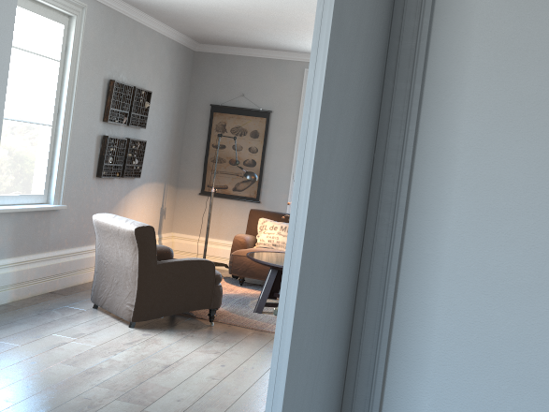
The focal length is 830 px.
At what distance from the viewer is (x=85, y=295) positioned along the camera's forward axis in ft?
24.2

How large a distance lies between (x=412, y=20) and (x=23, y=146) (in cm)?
2487

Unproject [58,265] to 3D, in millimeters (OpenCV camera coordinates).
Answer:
(-1936, 532, 7396)

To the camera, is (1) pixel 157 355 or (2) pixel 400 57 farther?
(1) pixel 157 355

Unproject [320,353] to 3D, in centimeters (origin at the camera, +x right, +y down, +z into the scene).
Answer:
(13, 41, 232)

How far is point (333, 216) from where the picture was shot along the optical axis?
2.25 metres

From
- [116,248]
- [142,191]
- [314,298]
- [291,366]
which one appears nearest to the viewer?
[291,366]

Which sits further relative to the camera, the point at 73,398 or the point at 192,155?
the point at 192,155

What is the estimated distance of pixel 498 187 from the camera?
259 centimetres

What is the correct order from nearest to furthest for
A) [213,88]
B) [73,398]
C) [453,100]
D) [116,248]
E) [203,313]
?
[453,100] → [73,398] → [116,248] → [203,313] → [213,88]

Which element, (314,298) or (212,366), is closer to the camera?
(314,298)

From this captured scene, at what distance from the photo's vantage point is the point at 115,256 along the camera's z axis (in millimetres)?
6540

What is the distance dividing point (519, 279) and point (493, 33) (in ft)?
2.51

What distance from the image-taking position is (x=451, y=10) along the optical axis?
2610 mm

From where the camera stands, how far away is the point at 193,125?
10.3m

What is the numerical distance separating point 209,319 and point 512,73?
480 cm

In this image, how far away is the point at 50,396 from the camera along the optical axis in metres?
4.41

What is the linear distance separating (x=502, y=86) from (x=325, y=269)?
852mm

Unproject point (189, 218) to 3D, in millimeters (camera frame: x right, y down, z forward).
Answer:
(-1068, 157, 10382)

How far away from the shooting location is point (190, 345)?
6.02 metres

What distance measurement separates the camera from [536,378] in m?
2.58

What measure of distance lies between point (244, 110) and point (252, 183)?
0.90 metres

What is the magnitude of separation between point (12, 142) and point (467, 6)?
25163 mm
